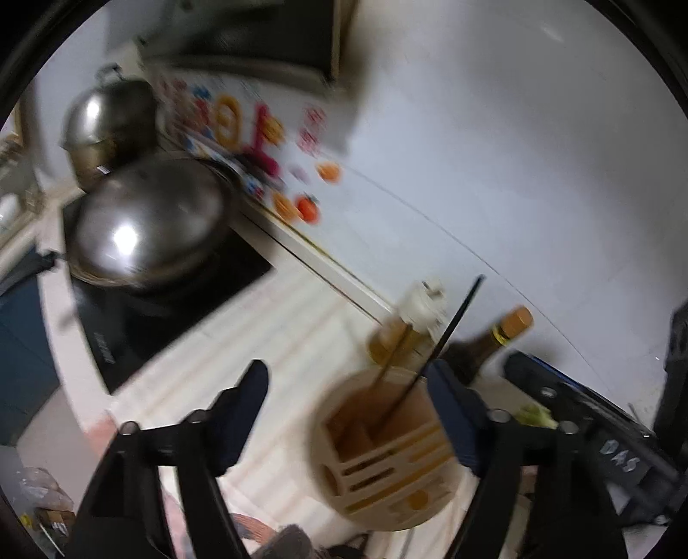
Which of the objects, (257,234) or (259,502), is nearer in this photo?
(259,502)

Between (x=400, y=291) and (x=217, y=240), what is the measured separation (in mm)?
306

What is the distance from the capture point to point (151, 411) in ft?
0.941

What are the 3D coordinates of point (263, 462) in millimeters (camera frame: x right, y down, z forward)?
(-117, 242, 303)

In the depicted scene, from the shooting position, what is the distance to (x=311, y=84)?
0.716 feet

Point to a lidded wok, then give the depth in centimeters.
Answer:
[151,224], 29.6 centimeters

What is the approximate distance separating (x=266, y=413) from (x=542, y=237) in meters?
0.439

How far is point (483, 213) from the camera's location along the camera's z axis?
280 millimetres

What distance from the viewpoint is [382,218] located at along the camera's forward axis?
1.246ft

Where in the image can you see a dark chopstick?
(461,312)

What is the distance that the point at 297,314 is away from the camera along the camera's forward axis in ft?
1.513

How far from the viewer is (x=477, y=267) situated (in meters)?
0.325

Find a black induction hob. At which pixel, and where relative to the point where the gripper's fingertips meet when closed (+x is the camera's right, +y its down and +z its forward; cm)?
(164, 310), offset (-32.0, -0.2, 25.2)

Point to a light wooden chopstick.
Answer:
[394,353]

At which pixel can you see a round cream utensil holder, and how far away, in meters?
(387, 447), 0.184 meters

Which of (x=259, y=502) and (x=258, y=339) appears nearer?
(x=259, y=502)

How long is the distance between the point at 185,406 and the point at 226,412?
336mm

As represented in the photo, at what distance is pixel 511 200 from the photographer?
24.7 centimetres

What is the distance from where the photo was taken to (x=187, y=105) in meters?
0.492

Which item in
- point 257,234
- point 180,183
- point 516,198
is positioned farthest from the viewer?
point 257,234

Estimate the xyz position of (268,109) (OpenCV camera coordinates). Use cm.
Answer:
(-13.7, -32.3, 37.1)

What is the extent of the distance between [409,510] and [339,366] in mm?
285
